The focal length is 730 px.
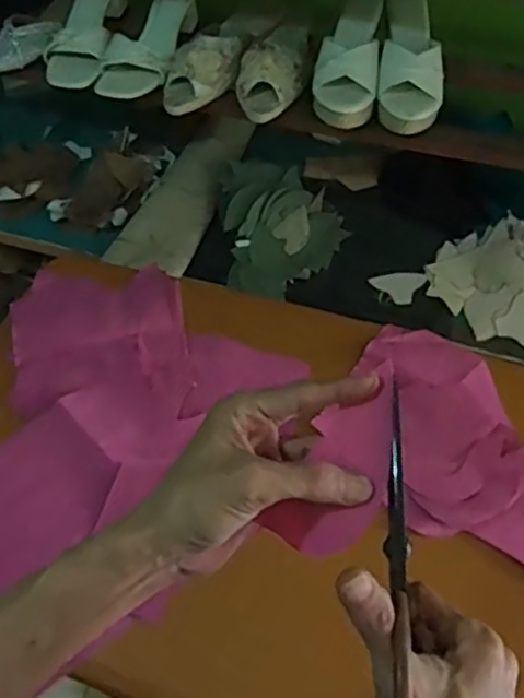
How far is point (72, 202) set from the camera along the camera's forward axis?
47.30 inches

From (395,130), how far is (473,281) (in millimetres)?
289

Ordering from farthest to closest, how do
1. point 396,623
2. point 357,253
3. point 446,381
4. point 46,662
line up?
point 357,253 → point 446,381 → point 46,662 → point 396,623

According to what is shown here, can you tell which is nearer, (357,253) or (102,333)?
(102,333)

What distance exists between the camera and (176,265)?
1123 mm

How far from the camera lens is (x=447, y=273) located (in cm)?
110.5

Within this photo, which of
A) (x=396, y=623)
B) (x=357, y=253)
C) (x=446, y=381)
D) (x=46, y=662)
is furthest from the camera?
(x=357, y=253)

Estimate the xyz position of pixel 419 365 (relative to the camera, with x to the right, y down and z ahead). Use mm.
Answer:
(194, 17, 911)

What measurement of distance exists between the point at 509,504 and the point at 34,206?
88.2 cm

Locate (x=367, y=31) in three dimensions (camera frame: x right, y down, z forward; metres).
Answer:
(0.145, -0.438, 0.961)

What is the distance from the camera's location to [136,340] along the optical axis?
94.8 cm

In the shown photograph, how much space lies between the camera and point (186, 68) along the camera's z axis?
950mm

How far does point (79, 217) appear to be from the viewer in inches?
47.00

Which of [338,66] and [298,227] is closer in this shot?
[338,66]

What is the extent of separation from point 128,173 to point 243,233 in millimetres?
247

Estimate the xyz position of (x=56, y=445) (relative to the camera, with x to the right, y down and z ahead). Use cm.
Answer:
(-23.9, 10.9, 85.6)

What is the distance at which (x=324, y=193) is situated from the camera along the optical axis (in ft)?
3.84

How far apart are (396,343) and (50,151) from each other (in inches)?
29.33

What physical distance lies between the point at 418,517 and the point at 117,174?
73.2 cm

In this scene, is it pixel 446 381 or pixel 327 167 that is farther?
pixel 327 167

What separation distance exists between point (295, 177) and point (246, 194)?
3.40 inches

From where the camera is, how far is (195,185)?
117.1 cm

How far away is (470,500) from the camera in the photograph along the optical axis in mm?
833
